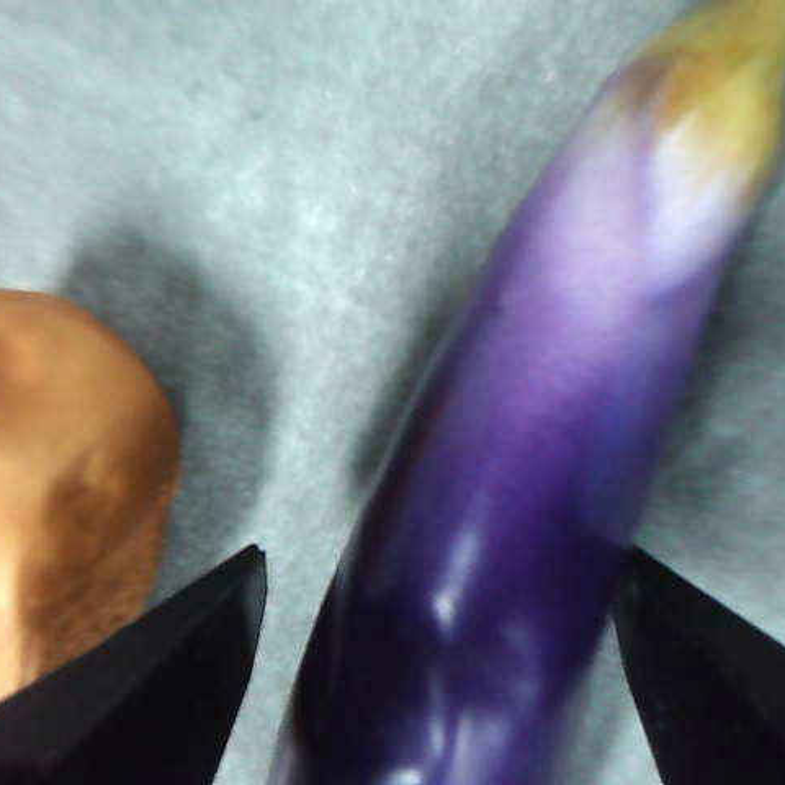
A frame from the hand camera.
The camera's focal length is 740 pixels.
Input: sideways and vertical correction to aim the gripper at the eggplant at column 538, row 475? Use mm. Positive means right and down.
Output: [12, -30]
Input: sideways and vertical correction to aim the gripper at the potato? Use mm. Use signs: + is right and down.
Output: [-60, -20]
